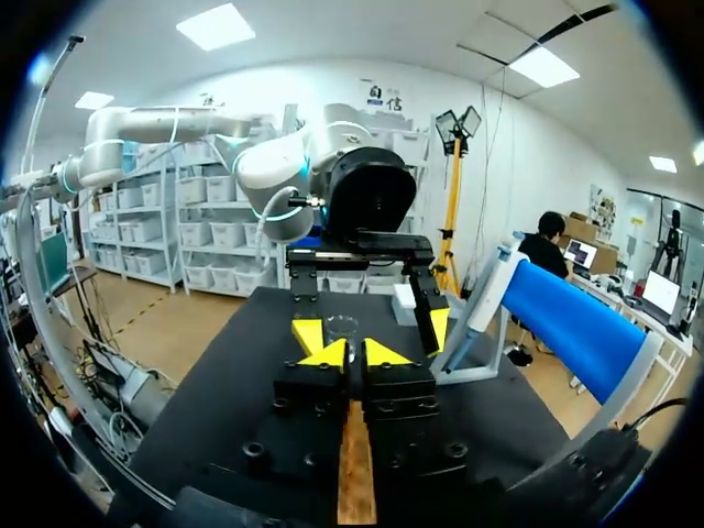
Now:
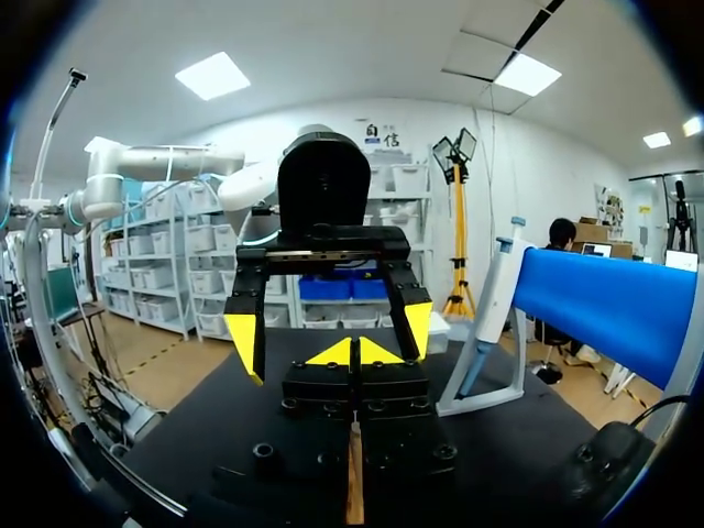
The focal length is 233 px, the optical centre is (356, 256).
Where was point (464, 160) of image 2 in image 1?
[466, 135]
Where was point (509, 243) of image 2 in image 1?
[507, 254]
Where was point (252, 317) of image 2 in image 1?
[321, 322]
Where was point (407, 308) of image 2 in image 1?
[432, 313]
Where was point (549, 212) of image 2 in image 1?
[541, 202]
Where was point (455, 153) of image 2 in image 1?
[459, 128]
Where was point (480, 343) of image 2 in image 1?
[470, 330]
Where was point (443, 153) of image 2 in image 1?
[446, 125]
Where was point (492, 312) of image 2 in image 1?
[484, 307]
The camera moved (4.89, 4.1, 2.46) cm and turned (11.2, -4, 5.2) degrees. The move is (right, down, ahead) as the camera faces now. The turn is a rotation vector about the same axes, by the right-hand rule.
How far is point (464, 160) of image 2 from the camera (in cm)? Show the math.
Same point in image 1: (466, 135)
Lens distortion: too large to triangulate
Depth ≈ 161.6 cm
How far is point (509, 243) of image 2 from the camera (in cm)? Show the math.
Same point in image 1: (507, 254)
Lens distortion: too large to triangulate
Depth ≈ 21.0 cm
